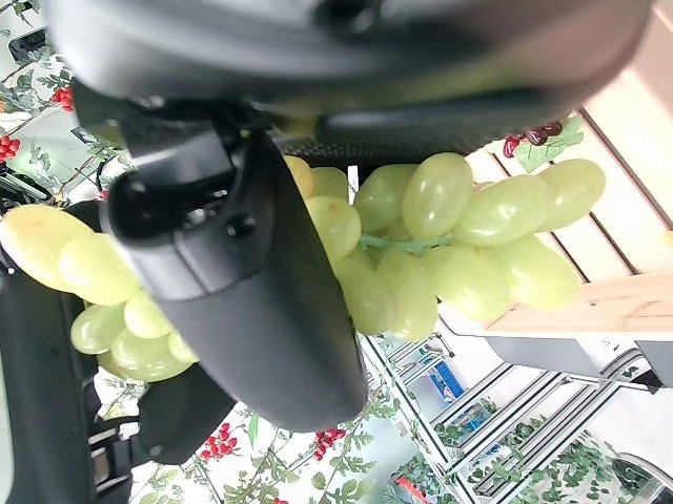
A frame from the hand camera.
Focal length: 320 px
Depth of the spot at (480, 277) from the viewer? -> 9.7 centimetres, roughly.
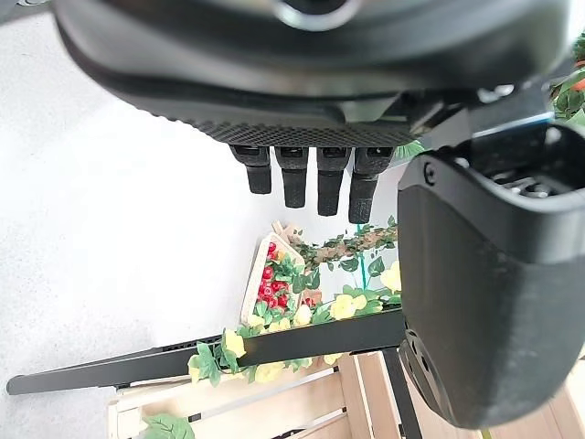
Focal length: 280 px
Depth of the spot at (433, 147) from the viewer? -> 7.0 centimetres, roughly.
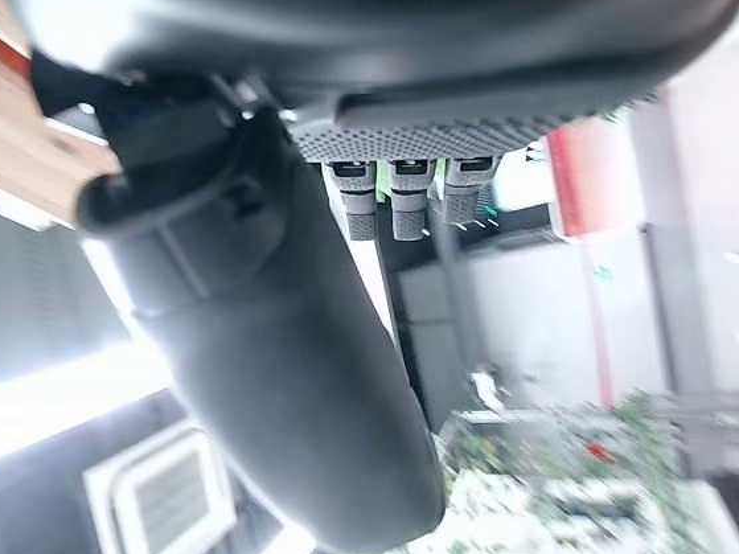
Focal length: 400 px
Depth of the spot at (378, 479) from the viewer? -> 7.8 centimetres, roughly.
